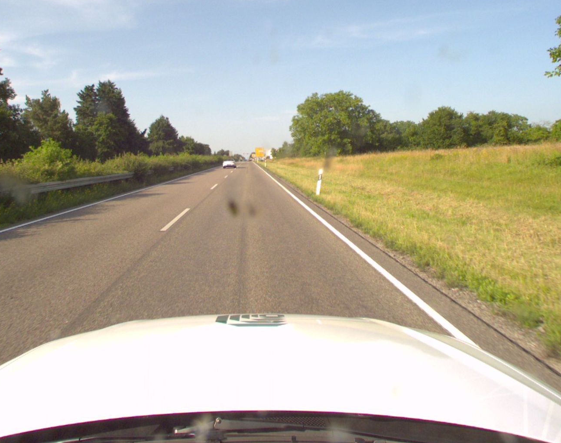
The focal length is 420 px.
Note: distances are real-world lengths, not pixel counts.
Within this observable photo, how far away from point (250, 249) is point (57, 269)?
2.91m

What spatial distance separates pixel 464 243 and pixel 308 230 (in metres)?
2.95

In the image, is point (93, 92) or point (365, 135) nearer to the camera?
point (365, 135)

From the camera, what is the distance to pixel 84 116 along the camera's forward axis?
74.1 meters

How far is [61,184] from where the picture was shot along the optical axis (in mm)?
14514

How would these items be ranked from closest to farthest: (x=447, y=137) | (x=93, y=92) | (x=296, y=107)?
(x=296, y=107), (x=447, y=137), (x=93, y=92)

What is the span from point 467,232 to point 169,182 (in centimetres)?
2176

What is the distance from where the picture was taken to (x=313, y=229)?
352 inches

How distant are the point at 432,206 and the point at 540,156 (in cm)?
862

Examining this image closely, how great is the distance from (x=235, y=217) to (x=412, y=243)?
189 inches

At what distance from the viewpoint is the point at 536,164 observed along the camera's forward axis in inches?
683

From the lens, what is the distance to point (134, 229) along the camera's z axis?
29.8 ft

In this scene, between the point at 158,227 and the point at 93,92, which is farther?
the point at 93,92

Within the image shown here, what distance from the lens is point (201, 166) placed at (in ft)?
188

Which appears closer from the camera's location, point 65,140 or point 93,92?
point 65,140

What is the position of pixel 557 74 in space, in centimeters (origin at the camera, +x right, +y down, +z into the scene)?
(1210, -644, 1888)

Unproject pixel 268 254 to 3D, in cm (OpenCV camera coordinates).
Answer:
(-21, 48, 672)

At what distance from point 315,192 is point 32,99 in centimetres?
5422

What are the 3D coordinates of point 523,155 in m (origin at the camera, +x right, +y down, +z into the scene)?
(10.86, -3.05, 19.79)

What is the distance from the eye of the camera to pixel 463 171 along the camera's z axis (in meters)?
19.4

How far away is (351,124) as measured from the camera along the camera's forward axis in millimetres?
57863

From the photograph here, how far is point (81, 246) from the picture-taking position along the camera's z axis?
7.26 meters

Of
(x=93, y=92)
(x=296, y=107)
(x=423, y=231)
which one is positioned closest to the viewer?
(x=423, y=231)
